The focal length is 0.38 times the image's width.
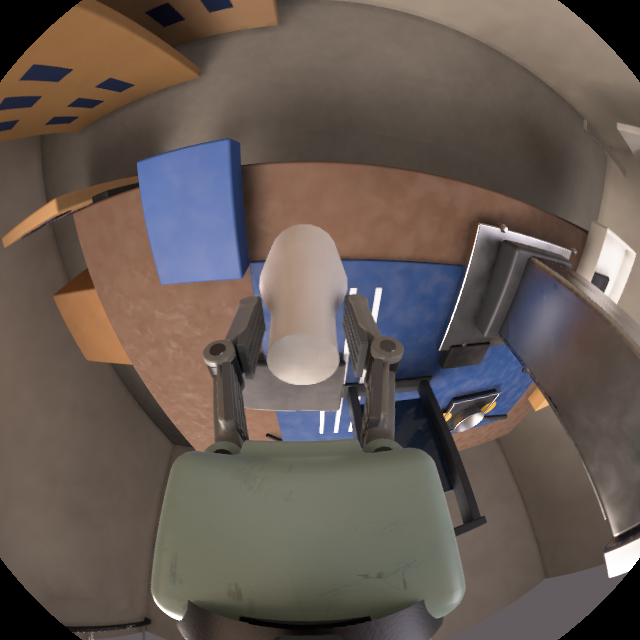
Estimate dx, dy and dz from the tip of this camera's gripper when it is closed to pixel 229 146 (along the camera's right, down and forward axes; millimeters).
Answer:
(-112, -235, 112)

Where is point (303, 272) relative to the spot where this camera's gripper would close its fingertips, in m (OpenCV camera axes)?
(0.000, -0.029, -0.006)

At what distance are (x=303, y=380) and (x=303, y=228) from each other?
12.2cm

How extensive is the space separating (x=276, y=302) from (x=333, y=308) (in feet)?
0.100

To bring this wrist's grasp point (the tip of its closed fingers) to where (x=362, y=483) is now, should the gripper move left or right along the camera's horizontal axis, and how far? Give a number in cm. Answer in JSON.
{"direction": "right", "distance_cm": 1.9}

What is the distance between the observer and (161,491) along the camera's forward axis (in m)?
1.875

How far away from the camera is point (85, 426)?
110.5cm

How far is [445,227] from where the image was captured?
389mm

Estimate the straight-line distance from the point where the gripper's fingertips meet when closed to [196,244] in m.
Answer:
0.287

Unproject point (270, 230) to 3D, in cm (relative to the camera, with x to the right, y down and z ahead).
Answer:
(-8.4, -15.1, 38.2)

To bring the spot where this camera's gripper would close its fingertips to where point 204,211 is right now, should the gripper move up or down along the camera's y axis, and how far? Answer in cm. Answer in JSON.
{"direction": "up", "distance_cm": 16.0}

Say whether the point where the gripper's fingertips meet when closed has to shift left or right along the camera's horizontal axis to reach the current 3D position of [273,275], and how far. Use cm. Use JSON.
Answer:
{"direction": "left", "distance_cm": 1.8}

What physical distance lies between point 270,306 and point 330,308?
0.037 m

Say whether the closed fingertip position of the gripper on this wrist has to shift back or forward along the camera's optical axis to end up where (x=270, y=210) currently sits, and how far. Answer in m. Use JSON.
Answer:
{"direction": "forward", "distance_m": 0.225}

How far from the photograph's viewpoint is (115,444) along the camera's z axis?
1.407 meters

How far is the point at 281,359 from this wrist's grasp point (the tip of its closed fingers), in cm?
3.8

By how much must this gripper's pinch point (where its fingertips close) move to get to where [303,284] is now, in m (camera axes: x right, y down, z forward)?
(0.001, -0.021, -0.011)

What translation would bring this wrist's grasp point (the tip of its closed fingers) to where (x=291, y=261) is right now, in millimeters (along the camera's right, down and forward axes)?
(-7, -37, 0)

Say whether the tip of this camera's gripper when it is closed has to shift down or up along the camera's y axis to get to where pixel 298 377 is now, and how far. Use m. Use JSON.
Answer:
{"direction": "down", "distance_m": 0.024}

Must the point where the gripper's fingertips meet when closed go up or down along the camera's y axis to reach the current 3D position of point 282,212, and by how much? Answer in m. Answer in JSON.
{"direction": "up", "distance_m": 0.179}
